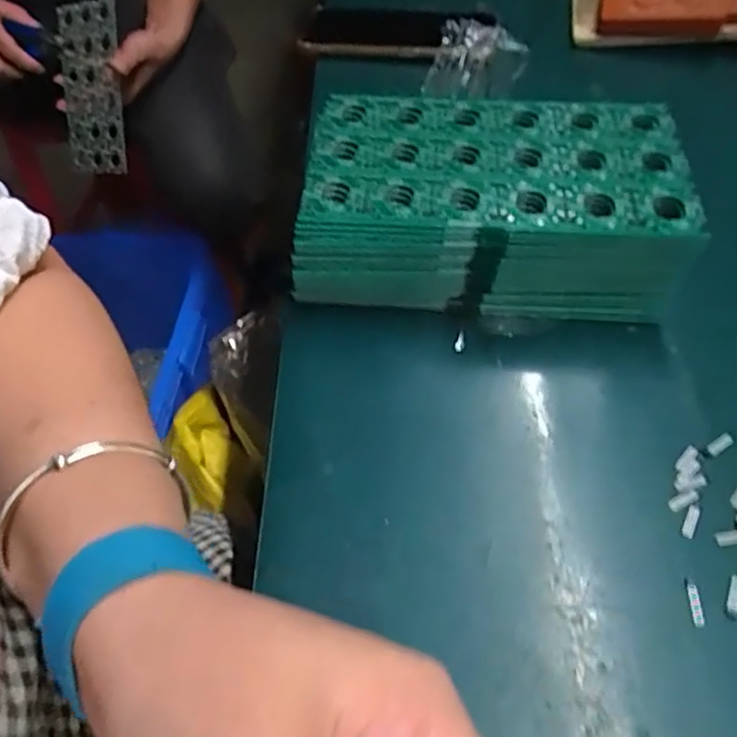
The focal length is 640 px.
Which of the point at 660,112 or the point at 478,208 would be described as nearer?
the point at 478,208

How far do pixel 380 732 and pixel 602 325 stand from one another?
26.6 centimetres

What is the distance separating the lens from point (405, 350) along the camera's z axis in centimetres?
35.5

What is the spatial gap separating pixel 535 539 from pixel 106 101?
802 millimetres

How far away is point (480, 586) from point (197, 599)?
14.4 centimetres

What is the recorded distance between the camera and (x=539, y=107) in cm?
39.1

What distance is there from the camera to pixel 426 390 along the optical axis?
33.5 cm

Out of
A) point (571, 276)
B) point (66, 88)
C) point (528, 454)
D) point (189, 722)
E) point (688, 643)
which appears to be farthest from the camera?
point (66, 88)

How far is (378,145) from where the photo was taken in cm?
37.0

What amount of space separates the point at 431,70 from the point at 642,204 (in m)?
0.275

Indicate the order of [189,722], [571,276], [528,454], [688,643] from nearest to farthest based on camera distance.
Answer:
[189,722]
[688,643]
[528,454]
[571,276]

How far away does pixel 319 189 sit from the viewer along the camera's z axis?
345 mm

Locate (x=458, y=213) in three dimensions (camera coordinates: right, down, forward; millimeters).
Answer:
(46, -79, 326)

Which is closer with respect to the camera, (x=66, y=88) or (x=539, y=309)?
(x=539, y=309)

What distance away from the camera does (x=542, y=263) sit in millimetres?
335

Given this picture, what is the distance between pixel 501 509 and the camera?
292 mm

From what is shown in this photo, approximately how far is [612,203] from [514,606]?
20.8 centimetres

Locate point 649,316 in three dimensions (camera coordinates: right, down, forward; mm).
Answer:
(154, -28, 352)

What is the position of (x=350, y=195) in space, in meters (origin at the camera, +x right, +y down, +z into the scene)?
(-0.010, -0.092, 0.340)

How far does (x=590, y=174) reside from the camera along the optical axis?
34.8cm

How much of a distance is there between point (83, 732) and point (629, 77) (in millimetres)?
596

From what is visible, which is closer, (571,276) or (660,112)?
(571,276)

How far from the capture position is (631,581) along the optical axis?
0.268 meters
